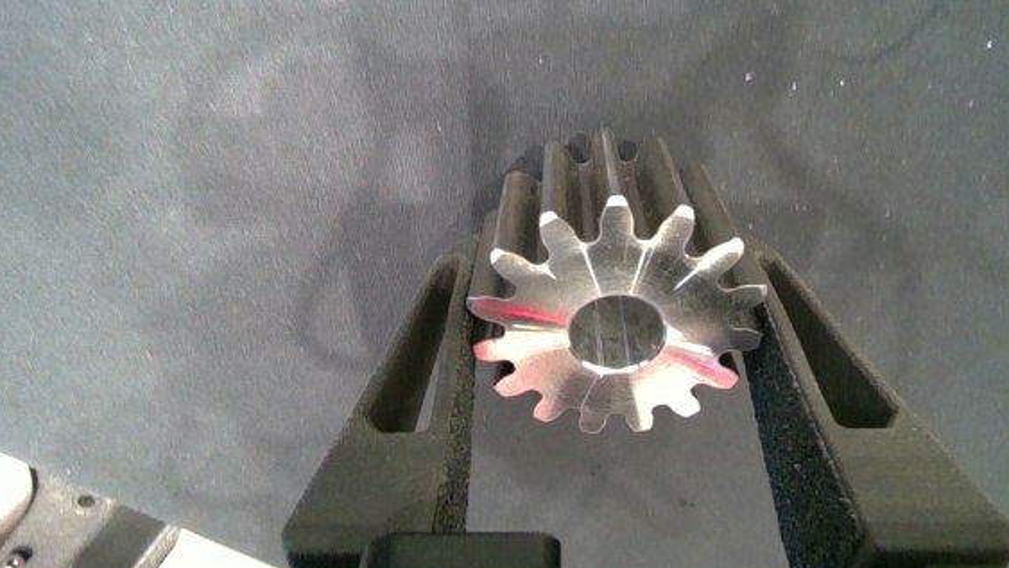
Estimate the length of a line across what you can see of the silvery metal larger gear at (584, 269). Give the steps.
Physical size: about 5.6 cm
Edges: (512, 172), (692, 413)
Size in the image = sqrt((692 - 512)^2 + (413 - 172)^2) = 301 px
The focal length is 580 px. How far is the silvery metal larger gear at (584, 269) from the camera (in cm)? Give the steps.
Distance = focal length * physical size / size in the image = 580 * 5.6 / 301 = 10.8 cm
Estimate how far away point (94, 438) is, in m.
0.17
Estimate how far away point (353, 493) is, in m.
0.07
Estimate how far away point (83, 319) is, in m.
0.15
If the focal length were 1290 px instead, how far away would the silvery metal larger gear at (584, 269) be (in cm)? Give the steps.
Distance = focal length * physical size / size in the image = 1290 * 5.6 / 301 = 24.0 cm
